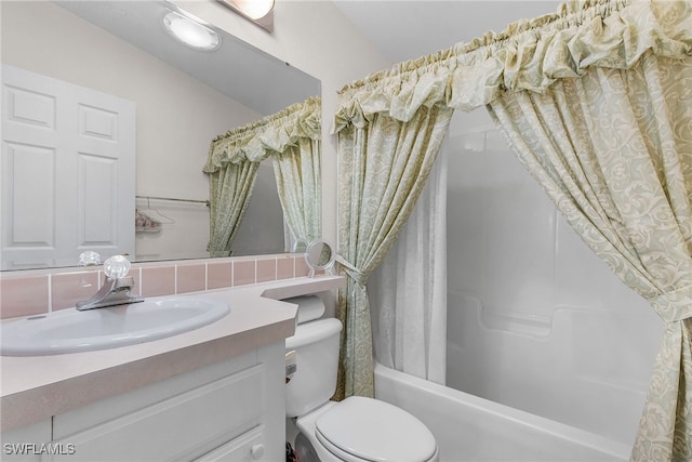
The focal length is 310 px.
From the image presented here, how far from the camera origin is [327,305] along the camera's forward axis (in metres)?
1.73

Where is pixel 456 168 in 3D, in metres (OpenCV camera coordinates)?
(0.78, -0.44, 2.21)

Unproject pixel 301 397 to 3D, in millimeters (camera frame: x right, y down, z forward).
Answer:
(-181, 673, 1273)

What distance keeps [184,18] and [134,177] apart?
2.09ft

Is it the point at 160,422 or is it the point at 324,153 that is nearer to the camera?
the point at 160,422

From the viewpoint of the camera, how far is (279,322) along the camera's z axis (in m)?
0.77

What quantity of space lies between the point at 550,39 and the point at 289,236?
1.33m

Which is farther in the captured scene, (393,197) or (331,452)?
(393,197)

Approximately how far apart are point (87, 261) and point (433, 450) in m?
1.22

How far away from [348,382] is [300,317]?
0.53 m

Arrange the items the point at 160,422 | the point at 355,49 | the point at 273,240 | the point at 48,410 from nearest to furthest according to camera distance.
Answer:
the point at 48,410 → the point at 160,422 → the point at 273,240 → the point at 355,49

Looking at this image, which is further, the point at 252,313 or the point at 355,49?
the point at 355,49

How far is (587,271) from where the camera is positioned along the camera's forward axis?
1.79 metres

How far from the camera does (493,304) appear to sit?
2051mm

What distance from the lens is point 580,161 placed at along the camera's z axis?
1.11 m

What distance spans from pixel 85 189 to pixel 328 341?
40.3 inches

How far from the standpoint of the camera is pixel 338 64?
1807 millimetres

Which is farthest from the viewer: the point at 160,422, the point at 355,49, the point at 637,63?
the point at 355,49

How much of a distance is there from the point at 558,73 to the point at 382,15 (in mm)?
1127

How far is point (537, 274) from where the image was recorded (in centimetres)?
193

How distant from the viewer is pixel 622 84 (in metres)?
1.03

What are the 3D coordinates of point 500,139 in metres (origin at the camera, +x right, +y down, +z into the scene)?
(1.00, -0.60, 2.04)

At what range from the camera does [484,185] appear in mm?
2104
